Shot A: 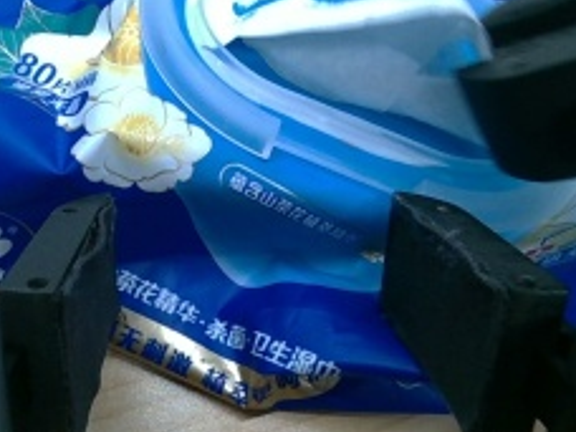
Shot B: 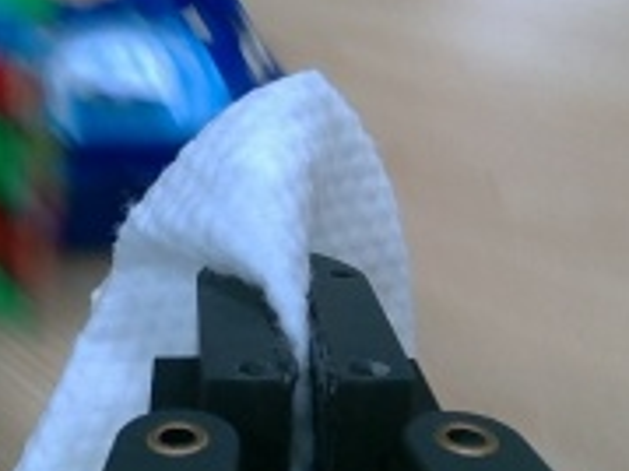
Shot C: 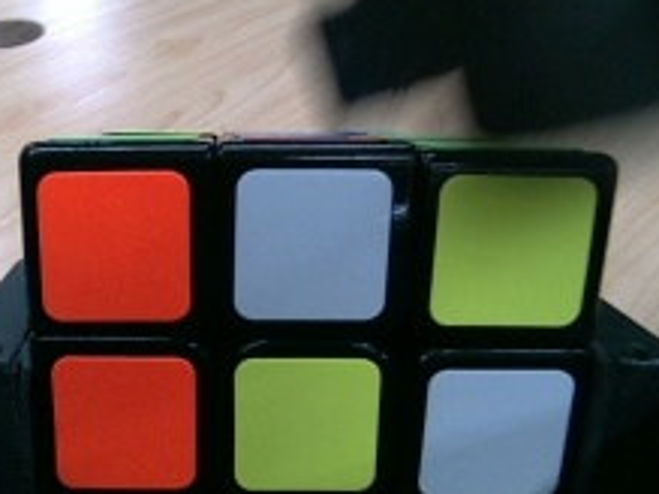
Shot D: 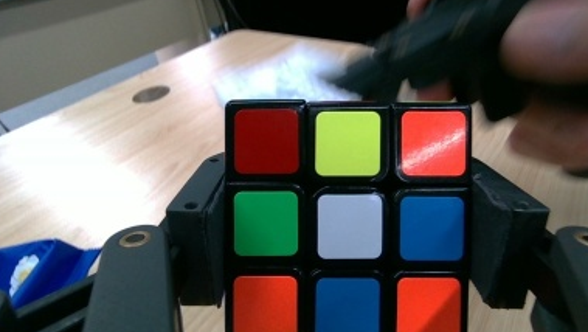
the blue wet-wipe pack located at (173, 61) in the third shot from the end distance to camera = 0.341m
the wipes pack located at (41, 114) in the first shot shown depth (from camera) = 0.096m
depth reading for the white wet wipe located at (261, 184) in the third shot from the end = 0.107m
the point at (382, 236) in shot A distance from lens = 0.106m
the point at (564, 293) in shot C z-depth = 0.078m
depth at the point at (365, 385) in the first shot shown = 0.102m
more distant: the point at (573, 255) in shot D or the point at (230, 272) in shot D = the point at (230, 272) in shot D
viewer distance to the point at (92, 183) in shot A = 0.093m
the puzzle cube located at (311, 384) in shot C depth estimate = 0.074m
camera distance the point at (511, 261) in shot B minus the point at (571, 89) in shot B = -0.076m
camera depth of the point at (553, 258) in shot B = 0.277m
